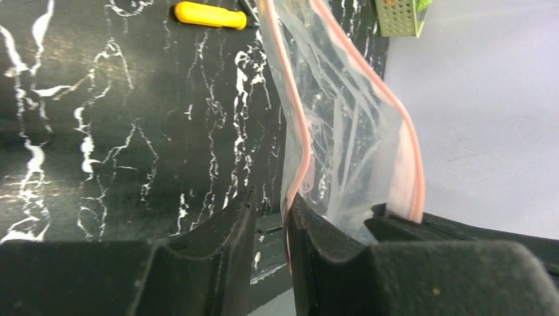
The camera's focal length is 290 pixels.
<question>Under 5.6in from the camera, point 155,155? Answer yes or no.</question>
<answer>No</answer>
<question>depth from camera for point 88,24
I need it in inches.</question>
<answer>That's 8in.</answer>
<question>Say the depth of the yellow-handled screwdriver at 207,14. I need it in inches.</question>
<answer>Approximately 11in.</answer>
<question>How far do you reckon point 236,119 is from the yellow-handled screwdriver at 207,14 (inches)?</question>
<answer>They're about 5in apart.</answer>
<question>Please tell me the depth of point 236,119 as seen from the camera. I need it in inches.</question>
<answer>It's about 14in away.</answer>
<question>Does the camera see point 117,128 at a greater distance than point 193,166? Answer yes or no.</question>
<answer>No</answer>
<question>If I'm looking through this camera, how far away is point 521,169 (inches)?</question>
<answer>That's 25in.</answer>
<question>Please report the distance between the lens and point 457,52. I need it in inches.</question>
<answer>28in from the camera.</answer>
